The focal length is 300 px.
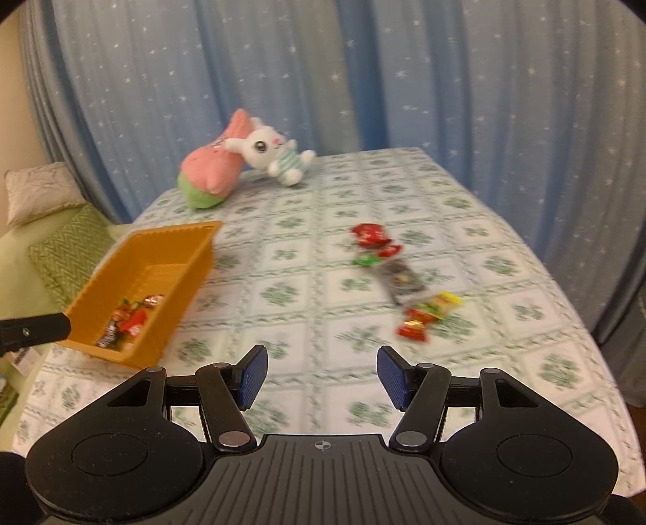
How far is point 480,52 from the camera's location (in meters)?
0.565

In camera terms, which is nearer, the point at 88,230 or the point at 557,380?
the point at 557,380

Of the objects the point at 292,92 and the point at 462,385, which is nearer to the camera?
the point at 462,385

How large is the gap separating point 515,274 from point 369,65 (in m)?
0.713

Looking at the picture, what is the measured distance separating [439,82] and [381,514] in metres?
0.930

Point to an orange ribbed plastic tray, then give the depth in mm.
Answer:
(178, 246), 479 mm

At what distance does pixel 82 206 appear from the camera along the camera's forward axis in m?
1.091

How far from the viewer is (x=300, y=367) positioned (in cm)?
30.4

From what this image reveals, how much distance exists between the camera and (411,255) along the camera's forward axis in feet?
1.360

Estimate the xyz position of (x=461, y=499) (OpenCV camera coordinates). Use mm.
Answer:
(25, 39, 38)

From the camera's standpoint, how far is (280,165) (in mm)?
628

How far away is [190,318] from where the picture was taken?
1.275 feet

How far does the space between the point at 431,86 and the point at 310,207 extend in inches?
20.86

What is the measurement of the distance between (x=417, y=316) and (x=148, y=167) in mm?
1270

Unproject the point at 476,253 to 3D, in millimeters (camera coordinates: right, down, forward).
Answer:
(222, -38, 392)

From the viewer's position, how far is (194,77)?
79.2cm

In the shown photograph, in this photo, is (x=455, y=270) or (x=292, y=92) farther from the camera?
(x=292, y=92)

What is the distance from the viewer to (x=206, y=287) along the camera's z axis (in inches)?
17.15
